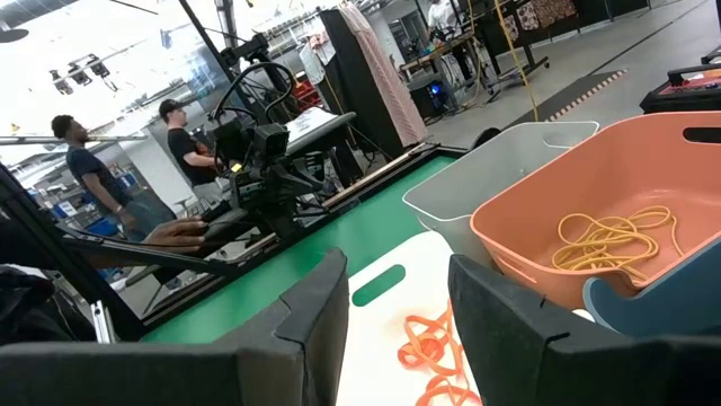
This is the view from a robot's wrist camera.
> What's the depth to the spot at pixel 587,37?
4.18 metres
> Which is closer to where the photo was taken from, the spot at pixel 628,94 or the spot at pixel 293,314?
The spot at pixel 293,314
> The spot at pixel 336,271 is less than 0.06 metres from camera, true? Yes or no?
No
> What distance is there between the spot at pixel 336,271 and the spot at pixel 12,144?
4.53 metres
